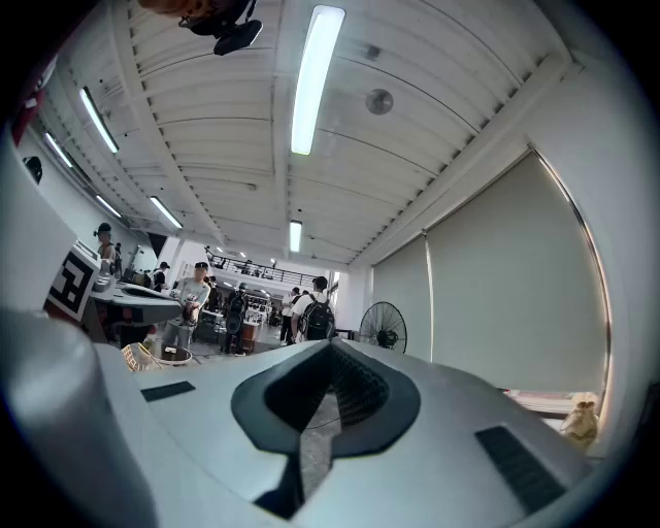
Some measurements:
> Distance from the spot at column 248, row 155 to the spot at column 452, row 349, in centimeters? Roughly is fine. Digits only.
335
> Based on this photo, what's the distance between the spot at column 291, row 202 and the spot at column 381, row 138, in centimeters? Roughly is fine. Digits only.
168
> Does the spot at column 291, row 202 appear deeper in the image than the spot at column 431, row 197?
Yes.
> What's the range from the camera to the spot at column 242, row 192, in centimeters? Roughly is fine. Digits only.
228
> Which is at less depth: the spot at column 248, row 155 or the spot at column 381, row 138?
spot at column 381, row 138
